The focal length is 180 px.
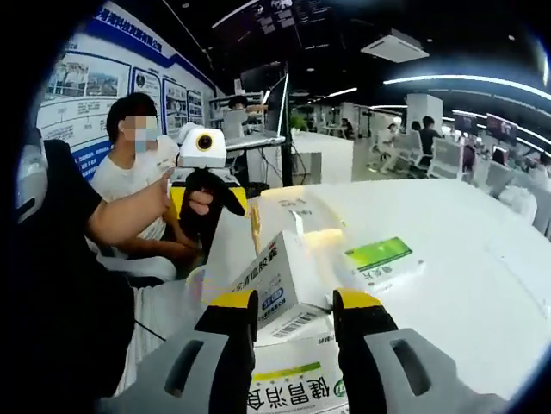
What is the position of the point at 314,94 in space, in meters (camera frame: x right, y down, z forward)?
(0.556, -3.111, 4.192)

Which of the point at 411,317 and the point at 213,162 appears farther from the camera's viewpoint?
the point at 213,162

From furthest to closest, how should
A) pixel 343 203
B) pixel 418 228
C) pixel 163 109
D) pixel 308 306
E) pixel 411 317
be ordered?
1. pixel 163 109
2. pixel 343 203
3. pixel 418 228
4. pixel 411 317
5. pixel 308 306

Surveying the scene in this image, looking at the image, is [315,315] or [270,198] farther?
[270,198]

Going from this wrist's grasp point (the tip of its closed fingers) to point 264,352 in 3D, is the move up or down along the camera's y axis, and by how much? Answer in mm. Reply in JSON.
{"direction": "down", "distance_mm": 50}

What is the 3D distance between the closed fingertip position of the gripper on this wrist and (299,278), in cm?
2.5

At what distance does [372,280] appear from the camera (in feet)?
0.663

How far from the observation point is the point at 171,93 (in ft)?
5.979

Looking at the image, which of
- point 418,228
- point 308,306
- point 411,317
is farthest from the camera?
point 418,228

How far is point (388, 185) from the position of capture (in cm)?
62.5

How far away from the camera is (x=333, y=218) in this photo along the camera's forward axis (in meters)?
0.393

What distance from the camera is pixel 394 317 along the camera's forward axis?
168mm

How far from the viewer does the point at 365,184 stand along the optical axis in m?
0.651

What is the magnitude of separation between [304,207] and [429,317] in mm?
362

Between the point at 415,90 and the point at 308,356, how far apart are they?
5066 millimetres

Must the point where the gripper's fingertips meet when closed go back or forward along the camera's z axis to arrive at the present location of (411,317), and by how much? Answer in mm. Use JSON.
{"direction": "forward", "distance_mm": 33}

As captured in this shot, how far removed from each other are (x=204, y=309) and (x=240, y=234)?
0.196m

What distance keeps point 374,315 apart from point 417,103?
15.216ft

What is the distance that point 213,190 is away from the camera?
0.266m

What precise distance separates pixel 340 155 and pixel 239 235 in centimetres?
180.8

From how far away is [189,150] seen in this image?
0.236 metres

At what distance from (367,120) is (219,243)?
16.526ft

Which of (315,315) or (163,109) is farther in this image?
(163,109)

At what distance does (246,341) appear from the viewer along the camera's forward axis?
62 mm

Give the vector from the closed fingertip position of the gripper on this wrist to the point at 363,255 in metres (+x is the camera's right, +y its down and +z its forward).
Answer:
(0.090, 0.011, 0.119)

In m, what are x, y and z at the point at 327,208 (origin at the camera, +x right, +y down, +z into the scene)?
(0.084, -0.005, 0.453)

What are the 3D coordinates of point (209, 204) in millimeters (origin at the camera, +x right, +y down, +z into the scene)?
(-135, -9, 271)
